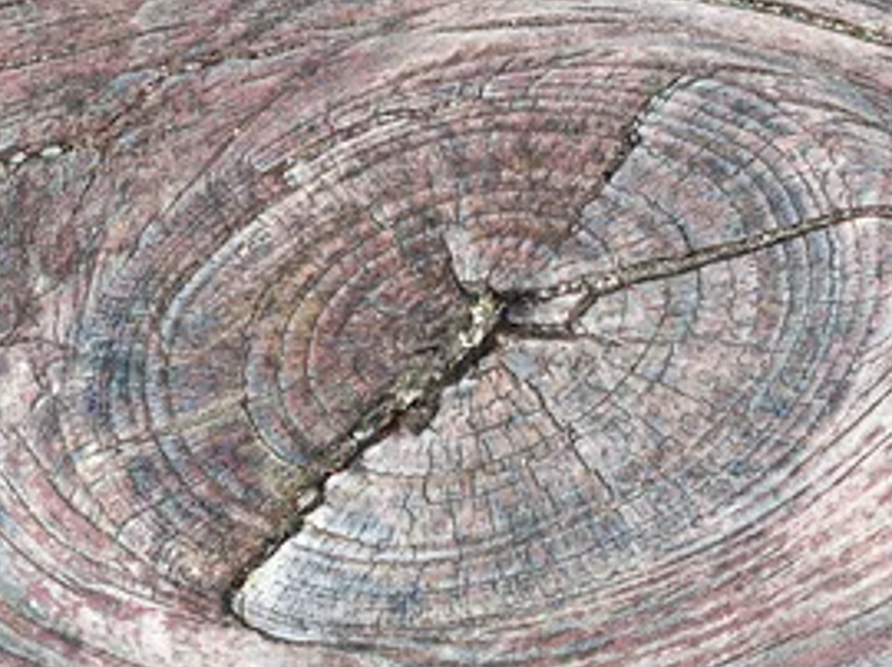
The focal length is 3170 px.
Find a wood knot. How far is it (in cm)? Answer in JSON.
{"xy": [450, 351], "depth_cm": 28.8}
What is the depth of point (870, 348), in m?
0.29
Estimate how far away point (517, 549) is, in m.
0.29
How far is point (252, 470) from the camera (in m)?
0.29
